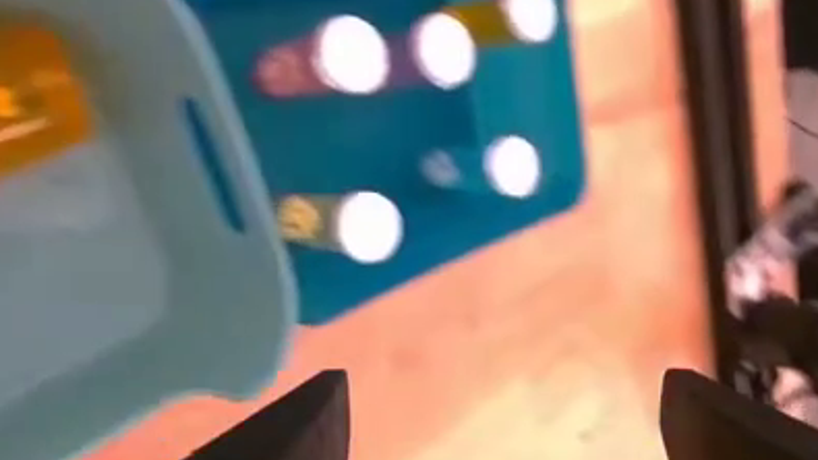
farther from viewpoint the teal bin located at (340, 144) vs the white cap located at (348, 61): teal bin
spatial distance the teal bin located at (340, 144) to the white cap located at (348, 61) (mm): 79
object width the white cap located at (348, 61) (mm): 28
